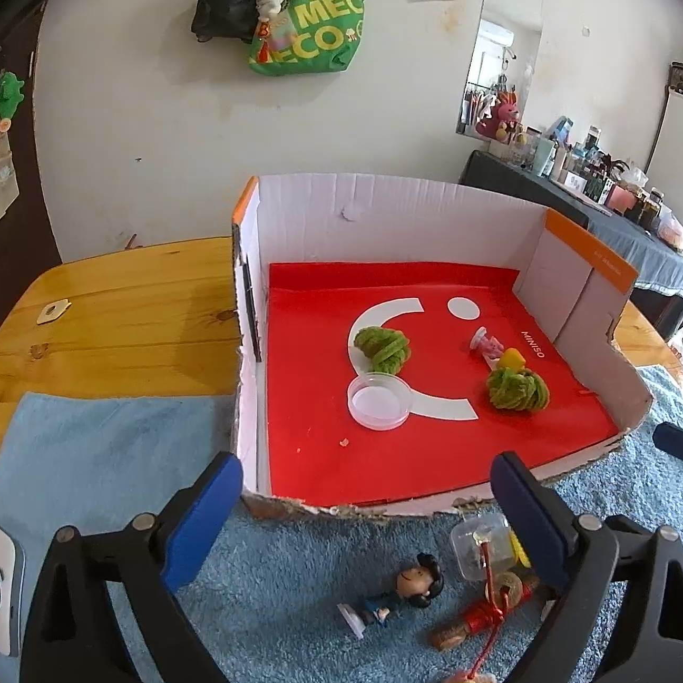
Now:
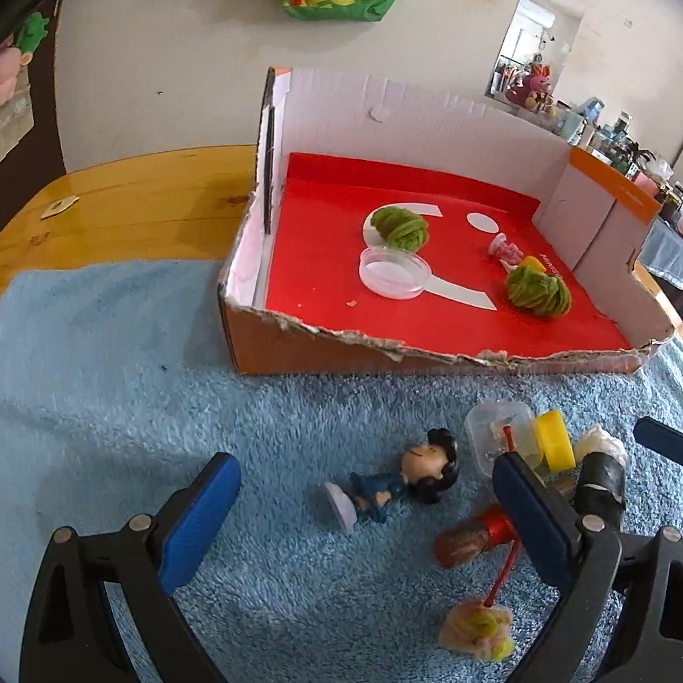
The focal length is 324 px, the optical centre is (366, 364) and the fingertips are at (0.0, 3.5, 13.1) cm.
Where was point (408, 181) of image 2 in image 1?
[388, 276]
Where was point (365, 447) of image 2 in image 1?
[367, 569]
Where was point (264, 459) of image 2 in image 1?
[288, 587]
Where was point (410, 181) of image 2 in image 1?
[391, 275]
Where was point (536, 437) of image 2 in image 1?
[511, 543]
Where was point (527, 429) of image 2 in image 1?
[503, 538]
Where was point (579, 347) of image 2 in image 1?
[560, 444]
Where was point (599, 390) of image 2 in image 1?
[579, 473]
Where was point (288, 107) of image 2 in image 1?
[261, 219]
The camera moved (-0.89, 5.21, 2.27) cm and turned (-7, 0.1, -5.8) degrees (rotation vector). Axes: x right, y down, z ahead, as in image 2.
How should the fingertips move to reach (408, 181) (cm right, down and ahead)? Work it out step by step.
In image 1: (388, 276)
Lens distortion: too large to triangulate
Depth by eye ≈ 26.1 cm
Right of the camera ≈ 3.8 cm
Down from the camera ≈ -16.8 cm
Offset = (right, down, depth) − fingertips = (3.8, -16.8, 26.1) − (0.0, 3.5, 13.1) = (3.8, -20.3, 13.0) cm
Would the fingertips close on that exact spot? no
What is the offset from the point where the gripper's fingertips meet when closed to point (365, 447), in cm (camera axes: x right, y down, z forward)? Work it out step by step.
In image 1: (367, 569)
Lens distortion: too large to triangulate
Depth by eye ≈ 13.0 cm
Right of the camera = (x − centre x) × depth ÷ focal length = (365 − 366) × 13.0 ÷ 324 = 0.0 cm
Down from the camera = (y − centre y) × depth ÷ focal length = (447 − 364) × 13.0 ÷ 324 = 3.3 cm
Offset = (right, down, depth) − fingertips = (0.0, 3.3, 13.0) − (0.0, 3.5, 13.1) = (0.0, -0.2, -0.1) cm
Would the fingertips close on that exact spot? yes
